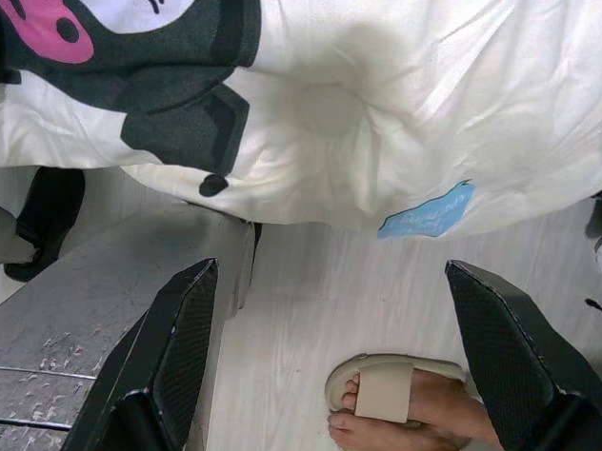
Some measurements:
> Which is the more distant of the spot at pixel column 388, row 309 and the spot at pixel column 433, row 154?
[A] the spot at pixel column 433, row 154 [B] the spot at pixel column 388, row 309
B
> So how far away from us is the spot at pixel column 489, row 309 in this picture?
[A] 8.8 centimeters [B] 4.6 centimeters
A
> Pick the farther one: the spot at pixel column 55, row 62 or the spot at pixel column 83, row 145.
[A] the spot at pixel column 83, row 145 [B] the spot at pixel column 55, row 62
A
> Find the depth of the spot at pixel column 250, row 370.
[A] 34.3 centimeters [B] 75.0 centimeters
B
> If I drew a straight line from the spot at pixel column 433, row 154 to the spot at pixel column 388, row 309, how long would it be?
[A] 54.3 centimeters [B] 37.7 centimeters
A
